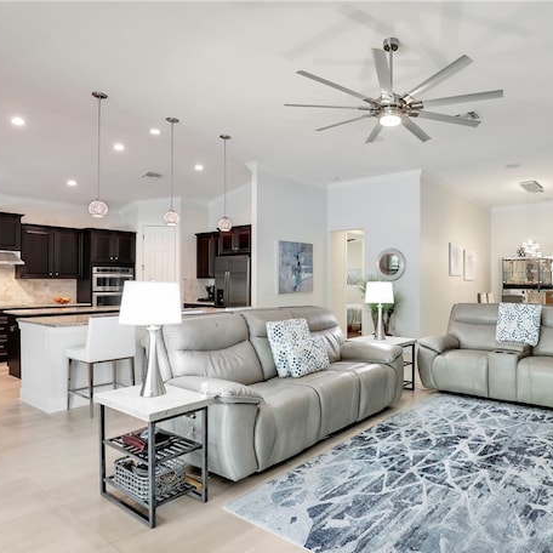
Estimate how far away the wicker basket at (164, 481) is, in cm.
249.6
